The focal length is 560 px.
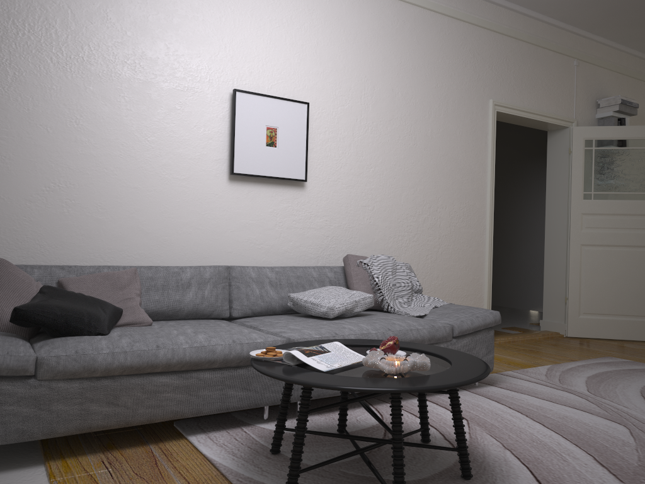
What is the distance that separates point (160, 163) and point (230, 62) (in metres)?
0.86

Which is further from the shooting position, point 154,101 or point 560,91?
point 560,91

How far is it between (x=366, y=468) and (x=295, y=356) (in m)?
0.54

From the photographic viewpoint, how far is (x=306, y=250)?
4119 mm

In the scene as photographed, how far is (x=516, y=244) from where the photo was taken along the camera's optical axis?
862 cm

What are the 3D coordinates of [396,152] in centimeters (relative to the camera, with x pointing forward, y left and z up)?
(457, -42, 74)

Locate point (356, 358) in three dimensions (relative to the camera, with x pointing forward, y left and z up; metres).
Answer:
(2.21, -0.05, -0.46)

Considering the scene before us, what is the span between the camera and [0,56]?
306 centimetres

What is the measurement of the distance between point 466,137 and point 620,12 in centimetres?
205

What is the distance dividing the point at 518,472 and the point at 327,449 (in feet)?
2.58

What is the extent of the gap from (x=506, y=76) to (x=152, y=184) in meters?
3.47

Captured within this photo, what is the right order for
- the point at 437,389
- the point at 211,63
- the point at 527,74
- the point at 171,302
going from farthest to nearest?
the point at 527,74
the point at 211,63
the point at 171,302
the point at 437,389

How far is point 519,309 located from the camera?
842cm

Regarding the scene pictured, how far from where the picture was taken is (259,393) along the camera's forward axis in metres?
2.67

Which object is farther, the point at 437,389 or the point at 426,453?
the point at 426,453

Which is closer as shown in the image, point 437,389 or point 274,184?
point 437,389

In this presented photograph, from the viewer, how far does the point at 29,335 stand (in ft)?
8.42

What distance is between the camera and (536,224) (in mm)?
8316

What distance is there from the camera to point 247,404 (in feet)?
8.66

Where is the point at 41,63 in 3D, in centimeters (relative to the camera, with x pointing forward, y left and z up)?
(317, 173, 101)

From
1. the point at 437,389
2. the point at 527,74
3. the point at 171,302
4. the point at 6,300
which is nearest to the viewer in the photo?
the point at 437,389

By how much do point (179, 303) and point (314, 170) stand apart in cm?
149

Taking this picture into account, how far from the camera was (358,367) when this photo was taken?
2119 millimetres
